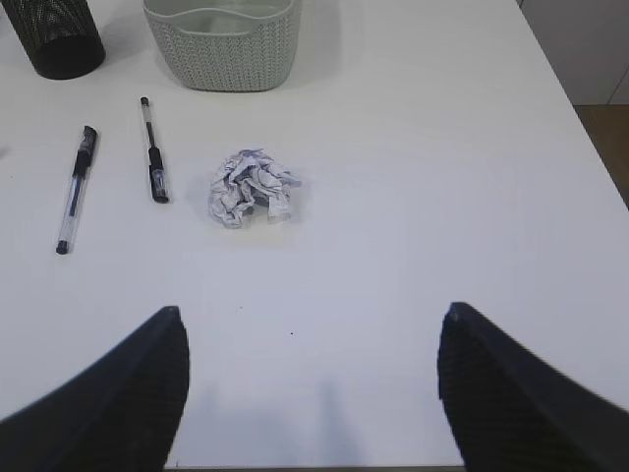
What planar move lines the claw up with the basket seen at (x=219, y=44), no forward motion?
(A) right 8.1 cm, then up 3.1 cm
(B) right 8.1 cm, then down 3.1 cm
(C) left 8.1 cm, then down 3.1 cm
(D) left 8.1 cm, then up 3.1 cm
(D)
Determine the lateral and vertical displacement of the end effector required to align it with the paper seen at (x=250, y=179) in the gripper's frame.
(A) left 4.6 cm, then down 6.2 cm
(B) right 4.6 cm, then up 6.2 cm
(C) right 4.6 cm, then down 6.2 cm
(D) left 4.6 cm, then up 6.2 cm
(A)
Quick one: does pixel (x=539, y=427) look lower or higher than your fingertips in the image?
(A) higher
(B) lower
(B)
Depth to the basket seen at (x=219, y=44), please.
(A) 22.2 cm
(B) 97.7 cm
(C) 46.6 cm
(C)
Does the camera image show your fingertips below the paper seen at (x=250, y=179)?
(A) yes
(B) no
(A)
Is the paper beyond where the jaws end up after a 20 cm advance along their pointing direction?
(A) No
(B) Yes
(B)
